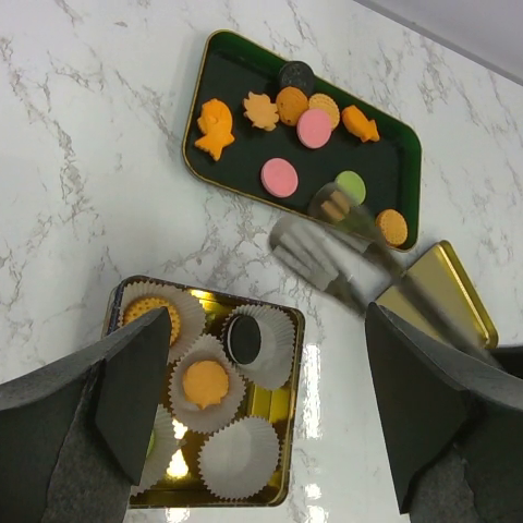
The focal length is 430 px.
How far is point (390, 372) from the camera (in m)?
0.118
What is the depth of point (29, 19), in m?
0.384
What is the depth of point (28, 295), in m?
0.344
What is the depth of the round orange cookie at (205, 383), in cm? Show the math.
Actual size ≈ 3.9 cm
Opposite edges: (184, 390), (227, 377)
Apparent size = √((227 − 184)² + (390 − 377)²) = 45 px
Distance from the camera = focal length × actual size ÷ apparent size = 430 × 3.9 ÷ 45 = 37.3 cm
